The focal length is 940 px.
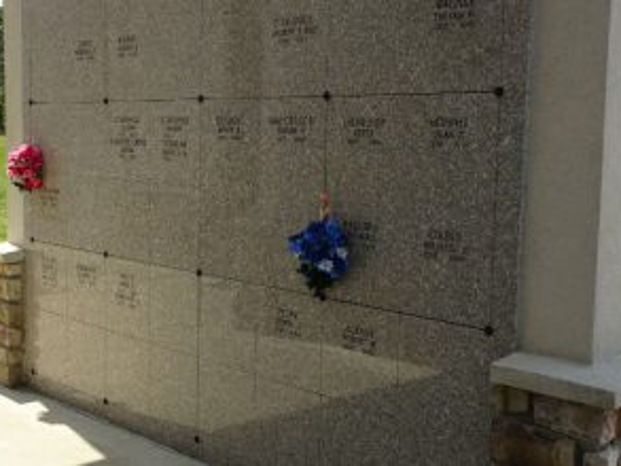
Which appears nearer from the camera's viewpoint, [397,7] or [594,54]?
[594,54]

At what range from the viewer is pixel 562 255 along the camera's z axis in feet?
10.2

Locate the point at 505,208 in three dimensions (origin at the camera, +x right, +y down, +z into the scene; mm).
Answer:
(668, -84, 3237)

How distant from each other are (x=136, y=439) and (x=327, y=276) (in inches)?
70.7

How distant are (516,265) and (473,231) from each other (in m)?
0.21

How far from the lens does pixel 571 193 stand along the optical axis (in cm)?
306

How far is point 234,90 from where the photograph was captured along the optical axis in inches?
166

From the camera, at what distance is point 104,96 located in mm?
5023

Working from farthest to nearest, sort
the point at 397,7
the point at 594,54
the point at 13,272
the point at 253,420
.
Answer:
the point at 13,272
the point at 253,420
the point at 397,7
the point at 594,54

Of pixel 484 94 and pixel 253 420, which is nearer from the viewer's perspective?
pixel 484 94

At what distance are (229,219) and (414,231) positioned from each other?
3.50 ft

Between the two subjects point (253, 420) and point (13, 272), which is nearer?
point (253, 420)

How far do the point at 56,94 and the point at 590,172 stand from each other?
3.42 meters

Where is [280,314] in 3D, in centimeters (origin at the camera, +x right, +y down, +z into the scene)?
(-13, 36, 410)

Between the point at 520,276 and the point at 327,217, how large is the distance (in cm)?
88

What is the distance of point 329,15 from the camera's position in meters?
3.75

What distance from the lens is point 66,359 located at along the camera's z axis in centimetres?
549

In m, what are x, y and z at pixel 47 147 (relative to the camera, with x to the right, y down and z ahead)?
(-1.55, -0.51, 5.49)

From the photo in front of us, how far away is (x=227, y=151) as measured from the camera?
427cm

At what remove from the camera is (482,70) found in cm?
327

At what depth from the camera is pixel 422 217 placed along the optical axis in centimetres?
350

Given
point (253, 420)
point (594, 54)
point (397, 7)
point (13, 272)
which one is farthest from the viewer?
point (13, 272)

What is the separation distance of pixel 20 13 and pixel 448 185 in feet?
11.0
